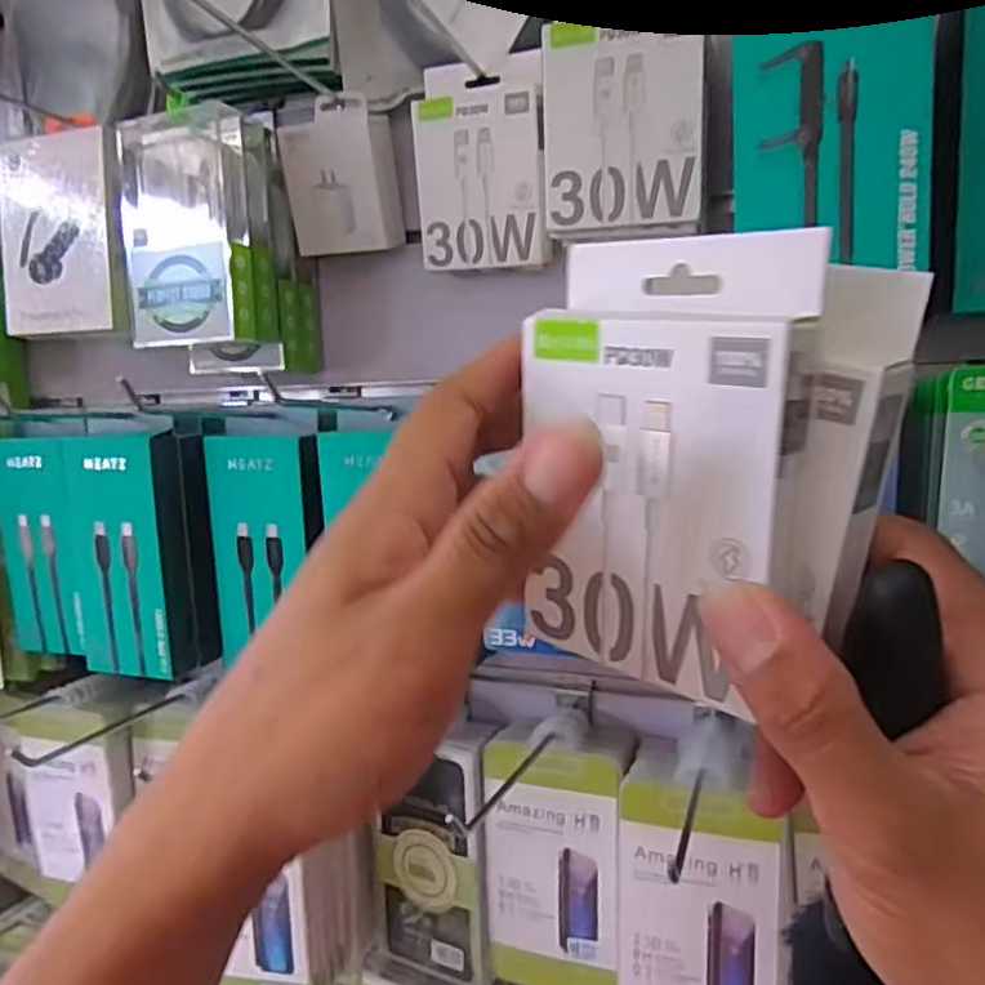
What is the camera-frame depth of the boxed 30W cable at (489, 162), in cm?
49.8
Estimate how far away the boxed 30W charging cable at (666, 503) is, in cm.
22.0
